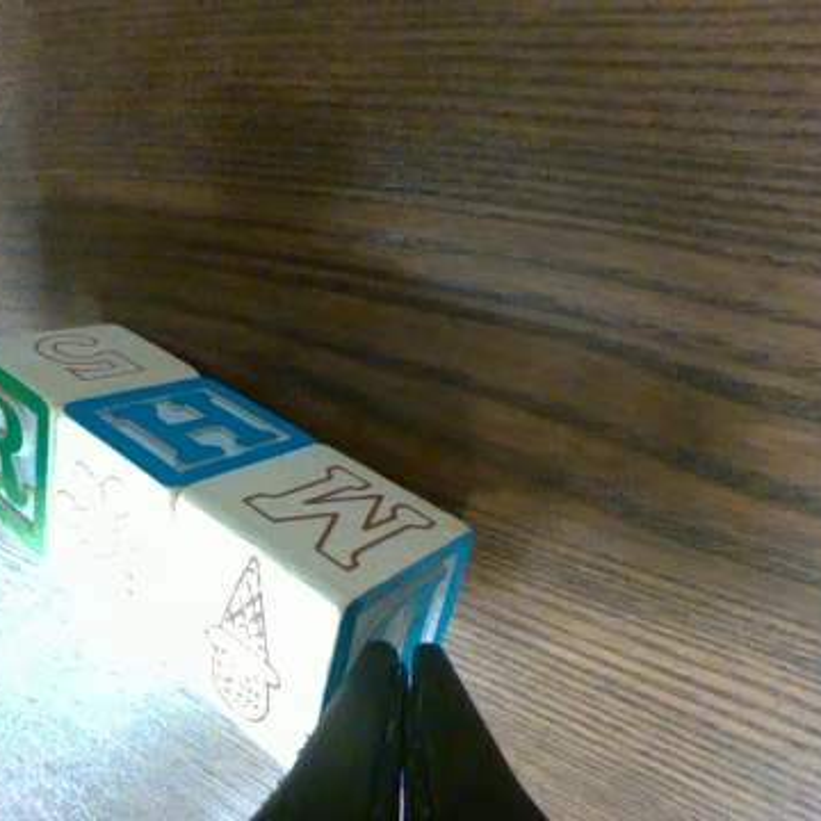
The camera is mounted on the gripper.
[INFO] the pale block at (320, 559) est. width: 40 millimetres
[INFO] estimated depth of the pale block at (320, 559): 91 millimetres
